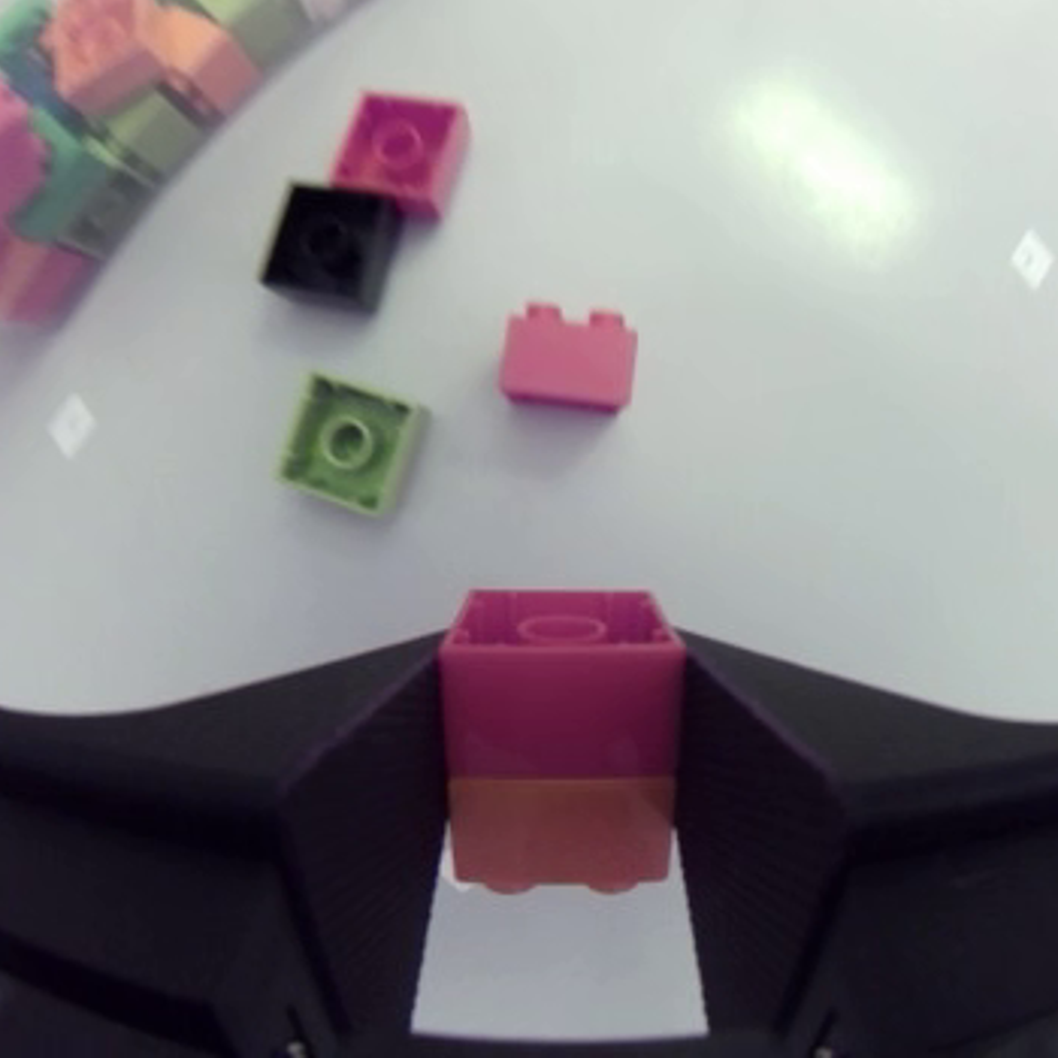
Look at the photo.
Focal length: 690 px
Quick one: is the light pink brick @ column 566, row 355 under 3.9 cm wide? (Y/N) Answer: Y
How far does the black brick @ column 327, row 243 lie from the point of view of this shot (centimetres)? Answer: approx. 18.0 cm
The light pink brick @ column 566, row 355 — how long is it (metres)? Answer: approx. 0.032 m
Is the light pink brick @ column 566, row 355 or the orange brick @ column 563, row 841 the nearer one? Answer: the orange brick
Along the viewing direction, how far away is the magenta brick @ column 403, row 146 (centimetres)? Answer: approx. 18.0 cm
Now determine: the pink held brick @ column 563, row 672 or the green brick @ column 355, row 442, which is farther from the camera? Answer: the green brick
